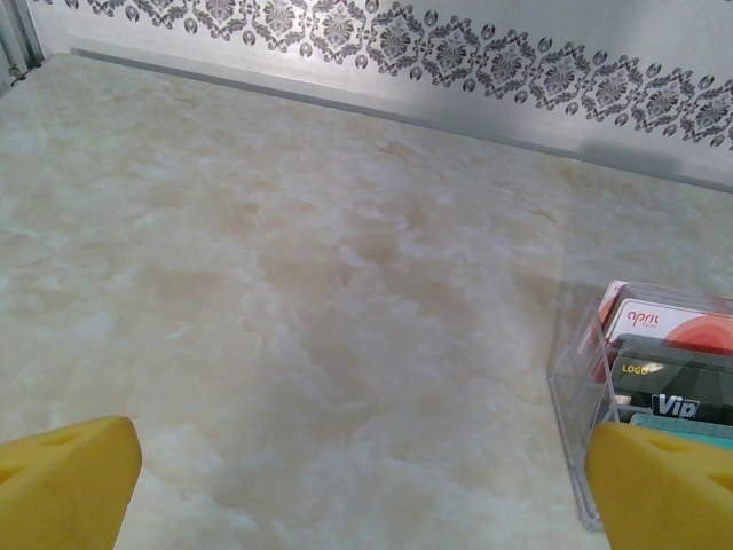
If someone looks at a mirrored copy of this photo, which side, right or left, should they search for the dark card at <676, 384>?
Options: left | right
left
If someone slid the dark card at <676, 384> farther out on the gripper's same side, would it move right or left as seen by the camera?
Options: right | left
right
